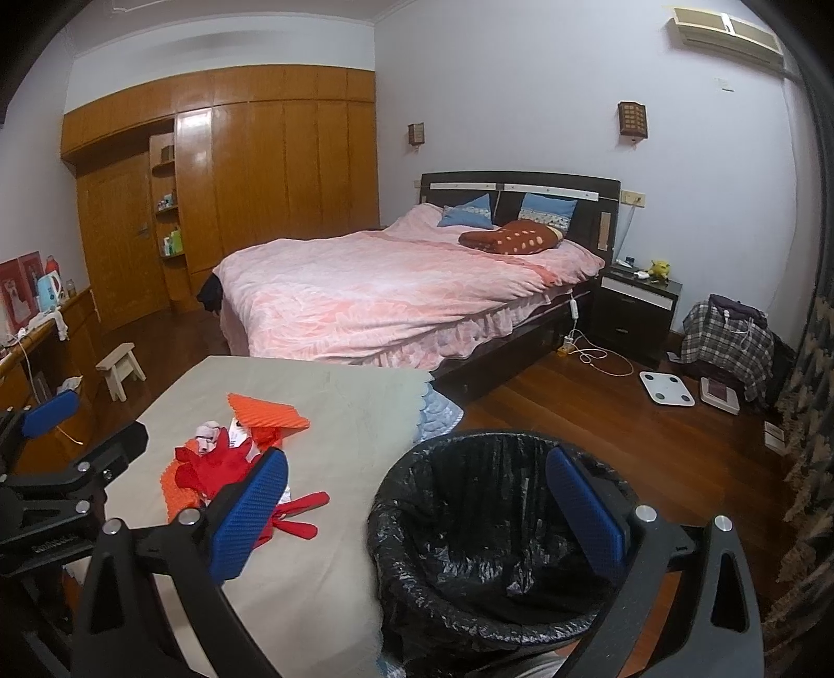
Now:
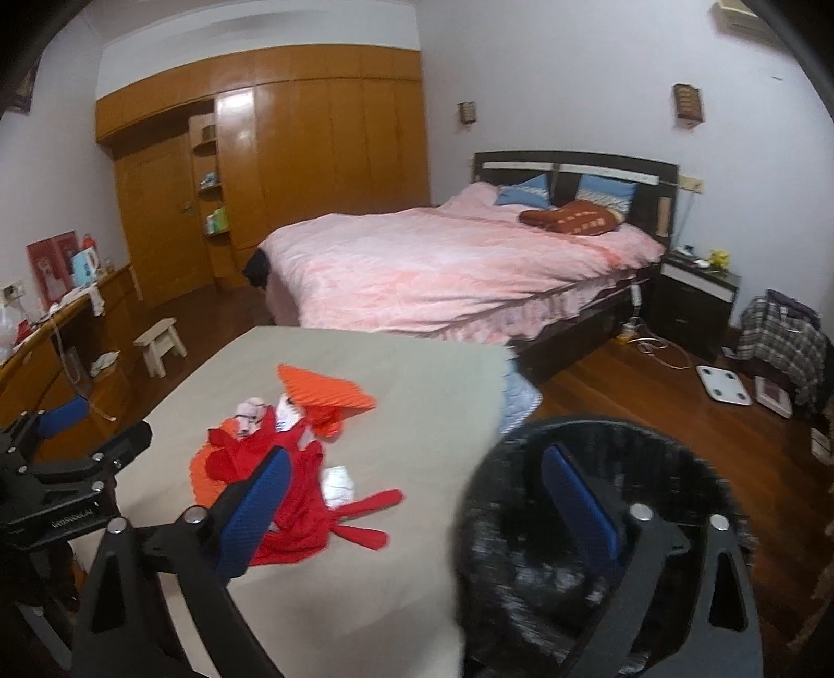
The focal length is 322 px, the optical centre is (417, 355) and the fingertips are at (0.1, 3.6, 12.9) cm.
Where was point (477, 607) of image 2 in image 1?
[384, 582]
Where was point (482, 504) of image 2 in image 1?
[387, 501]
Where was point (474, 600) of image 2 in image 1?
[380, 576]
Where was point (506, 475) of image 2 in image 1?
[411, 480]
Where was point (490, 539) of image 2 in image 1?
[388, 527]
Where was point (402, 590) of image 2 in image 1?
[328, 571]
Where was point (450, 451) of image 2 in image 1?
[368, 461]
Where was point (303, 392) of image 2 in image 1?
[249, 416]
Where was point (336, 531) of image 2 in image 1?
[277, 525]
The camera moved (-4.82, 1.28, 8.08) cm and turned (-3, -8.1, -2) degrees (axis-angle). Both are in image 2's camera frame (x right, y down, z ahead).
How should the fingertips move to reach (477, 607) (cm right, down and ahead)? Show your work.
Match in image 1: (384, 582)
Lens distortion: too large to triangulate
Depth ≈ 18.1 cm
Right of the camera ≈ 4.5 cm
Down from the camera ≈ 18.7 cm
From the fingertips = (right, down, depth) - fingertips = (4.5, 18.7, 18.1) - (0.1, 3.6, 12.9) = (4.4, 15.1, 5.2) cm
Between the fingers? no
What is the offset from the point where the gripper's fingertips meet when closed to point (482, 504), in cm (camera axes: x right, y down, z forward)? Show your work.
Match in image 1: (387, 501)
Lens distortion: too large to triangulate
Depth ≈ 25.2 cm
Right of the camera ≈ 5.7 cm
Down from the camera ≈ 12.8 cm
From the fingertips = (right, down, depth) - fingertips = (5.7, 12.8, 25.2) - (0.1, 3.6, 12.9) = (5.6, 9.2, 12.3) cm
Between the fingers? no
